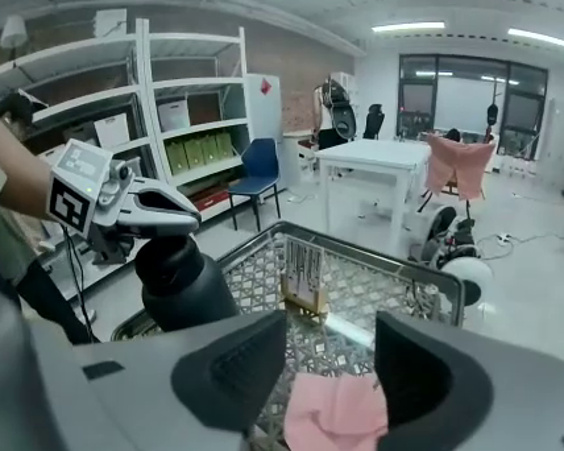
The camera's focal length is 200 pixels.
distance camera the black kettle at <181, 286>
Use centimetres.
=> That's 26.2 cm.
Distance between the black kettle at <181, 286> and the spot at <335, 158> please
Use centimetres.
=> About 103.6 cm, straight-line.
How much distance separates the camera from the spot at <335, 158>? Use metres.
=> Its depth is about 1.076 m.
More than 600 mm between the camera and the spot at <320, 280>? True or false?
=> False
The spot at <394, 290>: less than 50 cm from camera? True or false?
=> True
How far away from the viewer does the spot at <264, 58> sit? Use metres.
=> About 2.473 m from the camera.
